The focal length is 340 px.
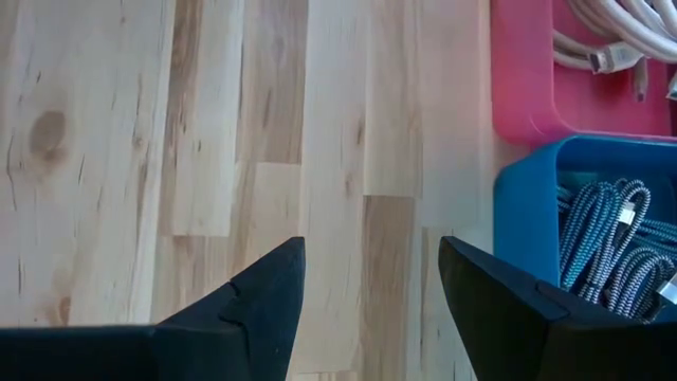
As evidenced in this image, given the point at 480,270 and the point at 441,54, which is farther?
the point at 441,54

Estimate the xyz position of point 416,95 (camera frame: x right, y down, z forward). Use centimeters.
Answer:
(5.3, -7.1, 25.5)

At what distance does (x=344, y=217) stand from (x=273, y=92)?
0.10 m

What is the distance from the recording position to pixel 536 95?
0.21m

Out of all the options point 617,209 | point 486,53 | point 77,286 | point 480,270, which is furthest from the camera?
point 486,53

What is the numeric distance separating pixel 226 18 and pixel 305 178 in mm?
122

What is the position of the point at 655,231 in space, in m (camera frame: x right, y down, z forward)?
(0.238, 0.031, 0.261)

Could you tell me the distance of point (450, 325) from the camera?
9.61 inches

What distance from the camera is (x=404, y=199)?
0.25m

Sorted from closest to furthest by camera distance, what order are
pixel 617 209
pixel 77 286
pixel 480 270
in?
pixel 480 270, pixel 77 286, pixel 617 209

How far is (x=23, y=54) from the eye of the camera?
0.21 meters

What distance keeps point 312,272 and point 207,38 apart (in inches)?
6.78

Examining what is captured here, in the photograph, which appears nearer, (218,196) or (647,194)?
(218,196)

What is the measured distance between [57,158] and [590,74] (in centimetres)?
39.6

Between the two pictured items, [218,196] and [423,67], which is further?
[423,67]

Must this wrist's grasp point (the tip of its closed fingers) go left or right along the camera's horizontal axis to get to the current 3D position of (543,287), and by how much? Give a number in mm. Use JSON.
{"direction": "right", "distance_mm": 30}

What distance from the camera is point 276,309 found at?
0.246ft

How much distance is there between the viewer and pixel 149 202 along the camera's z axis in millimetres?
214

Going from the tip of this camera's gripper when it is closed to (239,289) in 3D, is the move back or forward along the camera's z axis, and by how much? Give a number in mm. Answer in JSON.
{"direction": "back", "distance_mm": 39}

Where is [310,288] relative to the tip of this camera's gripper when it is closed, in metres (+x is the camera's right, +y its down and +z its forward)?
(-0.034, 0.046, 0.119)

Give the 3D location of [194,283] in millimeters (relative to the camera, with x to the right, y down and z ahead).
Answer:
(-95, 58, 214)

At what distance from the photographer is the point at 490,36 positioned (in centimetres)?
27.2

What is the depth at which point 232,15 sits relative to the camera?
9.22 inches

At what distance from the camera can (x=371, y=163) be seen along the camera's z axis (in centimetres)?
24.4

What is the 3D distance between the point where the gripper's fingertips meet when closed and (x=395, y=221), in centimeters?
13.6

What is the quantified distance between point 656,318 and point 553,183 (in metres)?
0.17

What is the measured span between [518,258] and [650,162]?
0.12 meters
